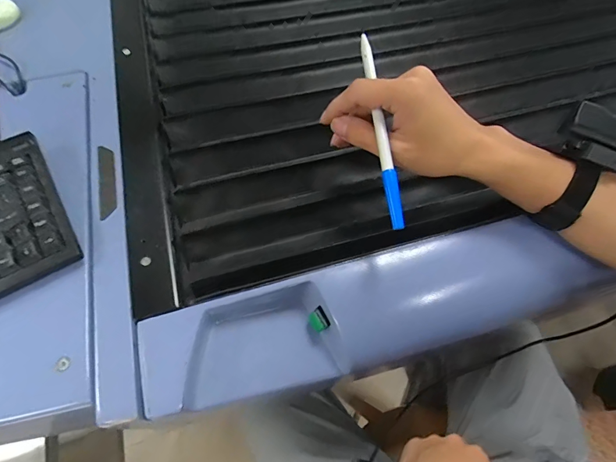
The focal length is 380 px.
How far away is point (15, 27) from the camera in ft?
1.627

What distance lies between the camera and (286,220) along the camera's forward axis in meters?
0.371

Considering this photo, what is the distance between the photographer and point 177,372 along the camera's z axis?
0.975 ft

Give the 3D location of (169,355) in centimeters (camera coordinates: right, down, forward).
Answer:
(-10.7, 9.7, 30.1)

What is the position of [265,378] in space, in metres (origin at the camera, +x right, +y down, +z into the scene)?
(-0.036, 0.128, 0.329)

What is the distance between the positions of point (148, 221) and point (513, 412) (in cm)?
48.8

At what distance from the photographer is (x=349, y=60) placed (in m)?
0.429

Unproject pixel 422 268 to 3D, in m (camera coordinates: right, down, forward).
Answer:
(0.108, 0.035, 0.347)

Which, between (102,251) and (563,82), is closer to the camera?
(102,251)

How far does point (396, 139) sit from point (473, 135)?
61 millimetres

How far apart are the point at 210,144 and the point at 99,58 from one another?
0.179 m

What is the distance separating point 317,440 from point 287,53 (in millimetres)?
475

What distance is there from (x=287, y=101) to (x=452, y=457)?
1.326ft

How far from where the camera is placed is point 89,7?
503 millimetres

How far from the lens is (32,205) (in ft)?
1.111

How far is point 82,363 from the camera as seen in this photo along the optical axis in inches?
11.92

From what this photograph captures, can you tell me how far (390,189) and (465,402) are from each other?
0.389 meters

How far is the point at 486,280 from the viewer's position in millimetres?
359

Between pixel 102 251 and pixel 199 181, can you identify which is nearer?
pixel 102 251

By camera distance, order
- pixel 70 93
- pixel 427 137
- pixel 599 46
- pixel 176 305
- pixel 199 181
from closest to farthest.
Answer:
pixel 427 137
pixel 176 305
pixel 199 181
pixel 70 93
pixel 599 46

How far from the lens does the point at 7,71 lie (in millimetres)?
442

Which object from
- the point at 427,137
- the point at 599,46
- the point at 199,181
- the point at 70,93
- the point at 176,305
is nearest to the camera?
the point at 427,137

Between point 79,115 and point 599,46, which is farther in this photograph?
point 599,46
